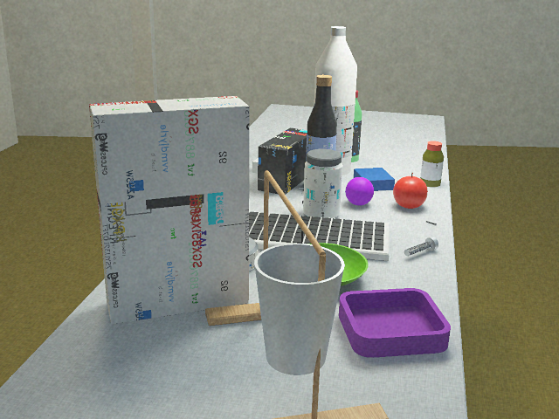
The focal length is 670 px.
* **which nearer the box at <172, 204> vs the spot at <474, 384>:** box at <172, 204>
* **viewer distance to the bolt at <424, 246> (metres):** 1.102
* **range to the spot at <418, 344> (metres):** 0.835
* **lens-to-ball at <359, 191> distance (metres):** 1.268
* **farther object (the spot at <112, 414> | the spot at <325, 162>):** spot at <325, 162>
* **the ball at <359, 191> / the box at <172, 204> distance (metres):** 0.505
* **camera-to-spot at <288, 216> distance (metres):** 1.202
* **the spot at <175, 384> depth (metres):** 0.775
